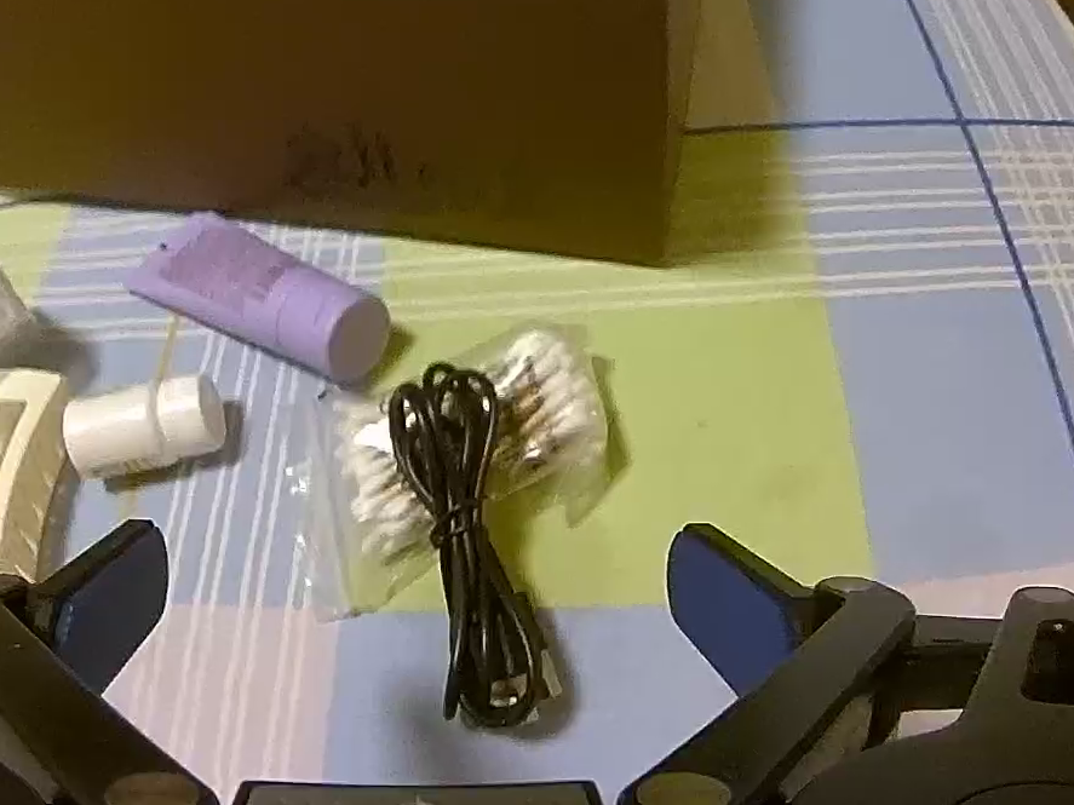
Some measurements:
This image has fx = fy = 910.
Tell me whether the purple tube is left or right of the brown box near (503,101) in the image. left
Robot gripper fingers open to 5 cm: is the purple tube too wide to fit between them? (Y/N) N
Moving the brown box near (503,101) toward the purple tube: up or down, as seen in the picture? down
